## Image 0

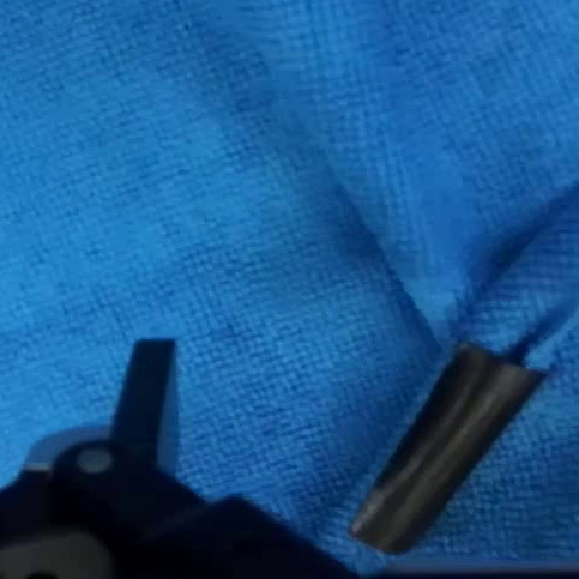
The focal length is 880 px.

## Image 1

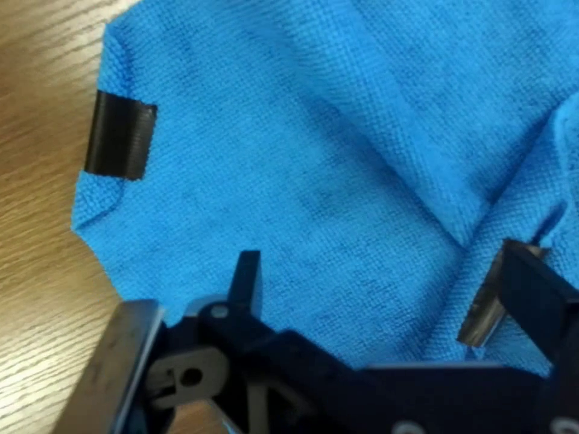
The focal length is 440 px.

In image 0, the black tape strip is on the right.
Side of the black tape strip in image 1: left.
